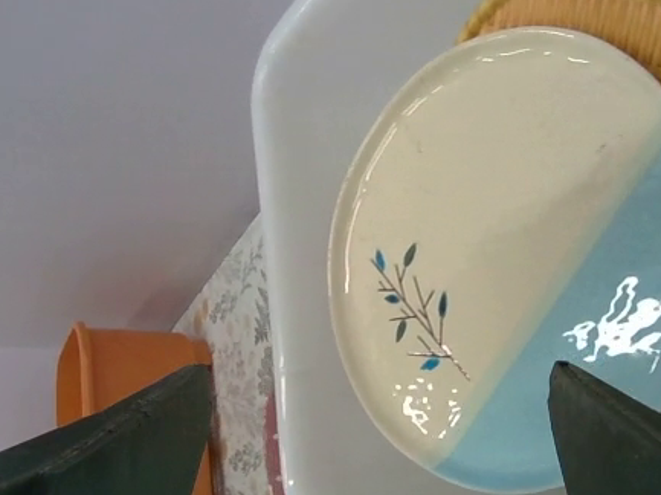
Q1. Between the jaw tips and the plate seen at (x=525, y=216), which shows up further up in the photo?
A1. the plate seen at (x=525, y=216)

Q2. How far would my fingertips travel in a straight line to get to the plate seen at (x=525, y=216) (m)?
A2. 0.137 m

